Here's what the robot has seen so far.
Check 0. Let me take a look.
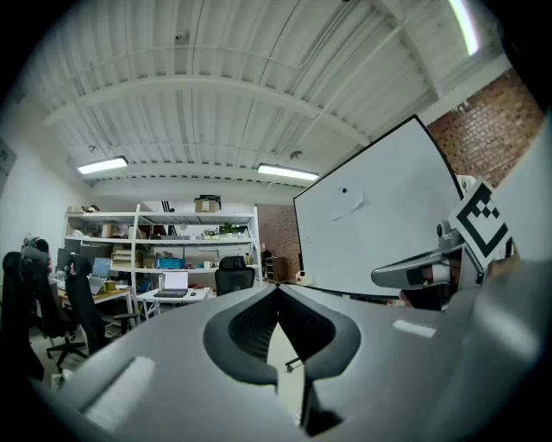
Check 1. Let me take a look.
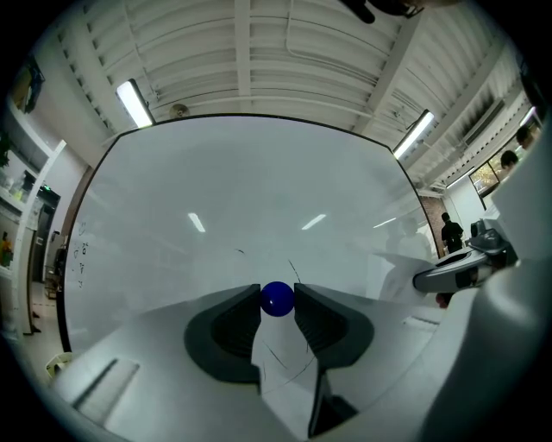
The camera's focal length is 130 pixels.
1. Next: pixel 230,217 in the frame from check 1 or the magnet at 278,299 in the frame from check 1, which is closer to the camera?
the magnet at 278,299 in the frame from check 1
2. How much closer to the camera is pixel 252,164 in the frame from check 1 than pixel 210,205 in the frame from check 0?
1.70 m
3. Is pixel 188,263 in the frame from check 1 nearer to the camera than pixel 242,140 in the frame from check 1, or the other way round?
pixel 188,263 in the frame from check 1
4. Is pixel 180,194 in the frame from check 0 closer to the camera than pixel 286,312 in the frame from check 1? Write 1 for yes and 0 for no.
0
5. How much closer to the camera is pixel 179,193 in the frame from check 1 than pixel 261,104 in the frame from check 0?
1.10 m
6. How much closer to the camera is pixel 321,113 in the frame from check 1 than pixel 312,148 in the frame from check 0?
0.84 m
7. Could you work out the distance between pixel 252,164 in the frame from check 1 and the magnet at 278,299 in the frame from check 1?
0.25 m
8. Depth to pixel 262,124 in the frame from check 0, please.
1.60 m
